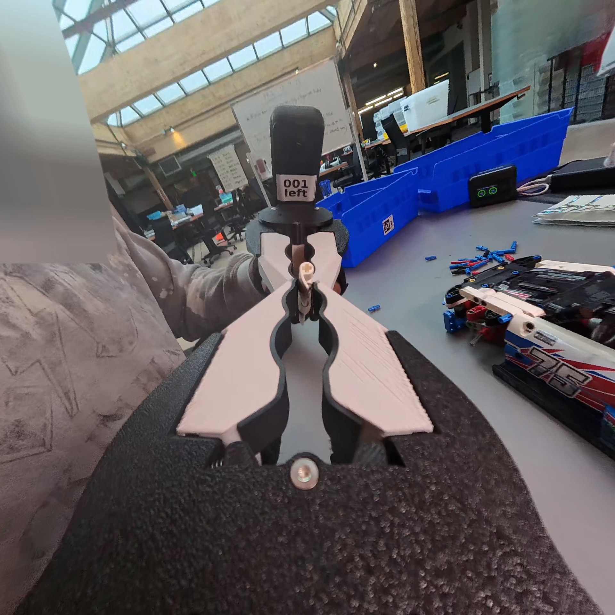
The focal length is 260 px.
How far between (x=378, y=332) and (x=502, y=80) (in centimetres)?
672.1

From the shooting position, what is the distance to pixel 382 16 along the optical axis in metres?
4.894

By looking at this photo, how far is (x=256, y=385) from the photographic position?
0.075 meters

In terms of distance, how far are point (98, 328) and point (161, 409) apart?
21.9 cm

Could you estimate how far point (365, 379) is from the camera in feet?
0.253

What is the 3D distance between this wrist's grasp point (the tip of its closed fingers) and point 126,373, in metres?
0.205

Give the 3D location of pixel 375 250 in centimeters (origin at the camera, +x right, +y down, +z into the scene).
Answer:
(13.9, -11.5, 52.5)

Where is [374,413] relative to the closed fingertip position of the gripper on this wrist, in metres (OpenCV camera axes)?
(0.018, 0.042, -0.085)

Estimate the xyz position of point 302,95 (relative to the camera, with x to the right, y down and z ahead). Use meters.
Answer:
(-0.043, -1.726, 2.102)

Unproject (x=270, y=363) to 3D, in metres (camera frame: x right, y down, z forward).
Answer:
(-0.012, 0.018, 0.082)

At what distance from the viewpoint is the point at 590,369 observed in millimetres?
146

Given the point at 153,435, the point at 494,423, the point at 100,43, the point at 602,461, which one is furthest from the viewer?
the point at 100,43

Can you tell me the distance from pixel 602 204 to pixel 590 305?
33.0cm

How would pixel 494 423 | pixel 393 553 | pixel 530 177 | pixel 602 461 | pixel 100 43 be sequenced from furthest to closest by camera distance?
pixel 100 43
pixel 530 177
pixel 494 423
pixel 602 461
pixel 393 553

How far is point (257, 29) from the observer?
411.3 centimetres

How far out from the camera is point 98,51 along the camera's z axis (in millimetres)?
4334

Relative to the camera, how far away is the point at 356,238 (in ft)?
1.551

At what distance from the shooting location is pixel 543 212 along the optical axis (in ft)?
1.248

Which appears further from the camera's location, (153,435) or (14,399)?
(14,399)

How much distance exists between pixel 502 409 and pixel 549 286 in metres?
0.102

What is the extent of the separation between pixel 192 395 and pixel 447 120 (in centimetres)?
360.8

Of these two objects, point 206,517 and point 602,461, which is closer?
point 206,517

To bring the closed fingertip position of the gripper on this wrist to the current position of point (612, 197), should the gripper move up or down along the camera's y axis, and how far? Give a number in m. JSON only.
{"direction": "up", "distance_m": 0.135}

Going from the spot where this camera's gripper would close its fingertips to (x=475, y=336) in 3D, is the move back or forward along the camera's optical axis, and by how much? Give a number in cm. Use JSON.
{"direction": "forward", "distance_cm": 7.2}

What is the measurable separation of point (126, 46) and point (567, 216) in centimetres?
701.8

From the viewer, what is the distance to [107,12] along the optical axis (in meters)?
3.827

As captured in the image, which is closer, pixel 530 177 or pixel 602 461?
pixel 602 461
